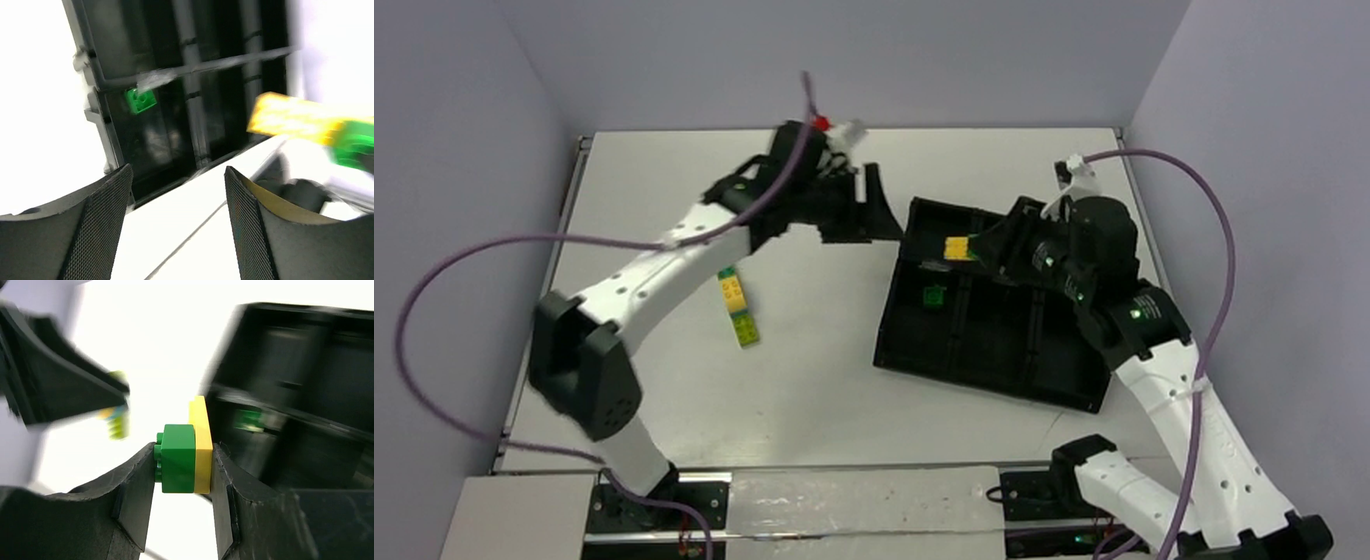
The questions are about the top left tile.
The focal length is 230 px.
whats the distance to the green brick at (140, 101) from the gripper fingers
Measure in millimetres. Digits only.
196
